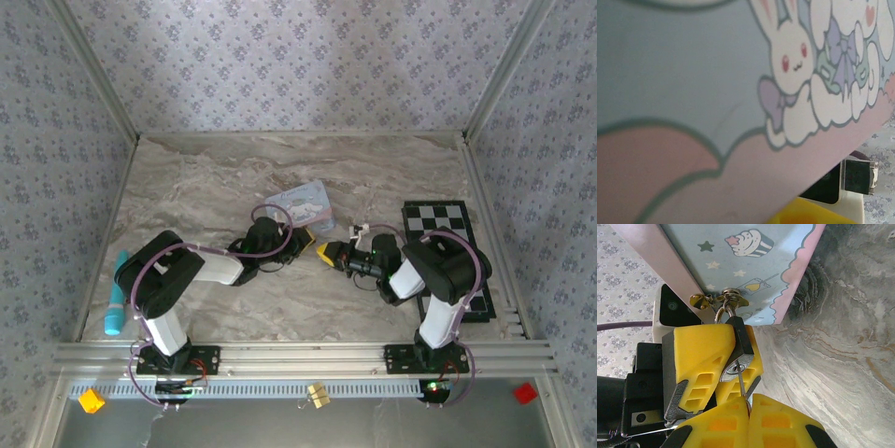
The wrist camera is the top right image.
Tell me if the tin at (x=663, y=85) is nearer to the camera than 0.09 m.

Yep.

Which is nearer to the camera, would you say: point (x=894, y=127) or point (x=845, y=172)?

Point (x=845, y=172).

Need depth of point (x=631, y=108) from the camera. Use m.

0.040 m.

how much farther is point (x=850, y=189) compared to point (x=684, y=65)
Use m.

0.120 m.

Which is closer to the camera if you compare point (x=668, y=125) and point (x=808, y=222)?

Point (x=668, y=125).

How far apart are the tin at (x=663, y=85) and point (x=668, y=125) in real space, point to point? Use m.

0.007 m.

